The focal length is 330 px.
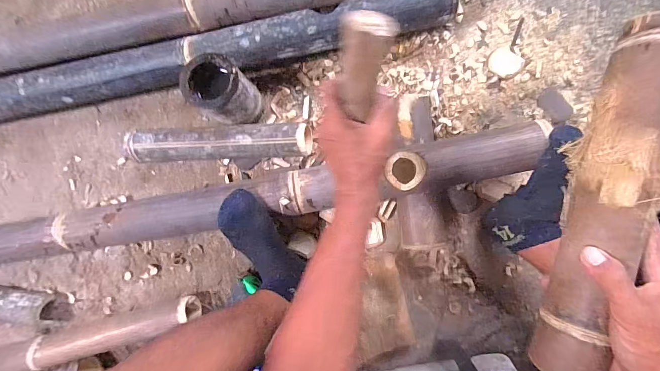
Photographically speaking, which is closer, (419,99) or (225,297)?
(419,99)

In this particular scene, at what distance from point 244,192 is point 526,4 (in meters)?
0.627

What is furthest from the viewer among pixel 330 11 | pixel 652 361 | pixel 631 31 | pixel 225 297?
pixel 225 297

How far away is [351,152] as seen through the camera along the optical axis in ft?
1.205

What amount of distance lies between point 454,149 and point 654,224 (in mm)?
271

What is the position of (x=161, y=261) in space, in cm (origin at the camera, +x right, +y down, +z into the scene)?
(-34.1, 15.5, 70.9)

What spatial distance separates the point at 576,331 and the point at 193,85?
60.4cm

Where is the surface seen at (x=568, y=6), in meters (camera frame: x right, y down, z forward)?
(0.447, -0.335, 0.594)

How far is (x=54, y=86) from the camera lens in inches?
25.94

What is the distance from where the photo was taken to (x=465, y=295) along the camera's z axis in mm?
621

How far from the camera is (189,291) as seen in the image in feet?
2.279

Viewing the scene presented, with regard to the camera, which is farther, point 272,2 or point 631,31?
point 272,2

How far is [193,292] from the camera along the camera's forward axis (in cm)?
69.4

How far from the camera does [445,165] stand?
53.2 cm

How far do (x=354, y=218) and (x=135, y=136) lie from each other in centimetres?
49.3

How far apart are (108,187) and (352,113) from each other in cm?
60.3

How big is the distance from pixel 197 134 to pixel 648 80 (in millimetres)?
632

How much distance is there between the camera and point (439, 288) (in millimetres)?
634

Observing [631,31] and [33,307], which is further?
[33,307]

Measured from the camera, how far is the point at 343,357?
32.9cm

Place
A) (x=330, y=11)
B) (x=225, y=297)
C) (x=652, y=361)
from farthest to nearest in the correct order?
(x=225, y=297), (x=330, y=11), (x=652, y=361)

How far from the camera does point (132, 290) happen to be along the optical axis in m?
0.714

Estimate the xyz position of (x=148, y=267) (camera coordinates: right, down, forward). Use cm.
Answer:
(-36.7, 16.7, 70.8)
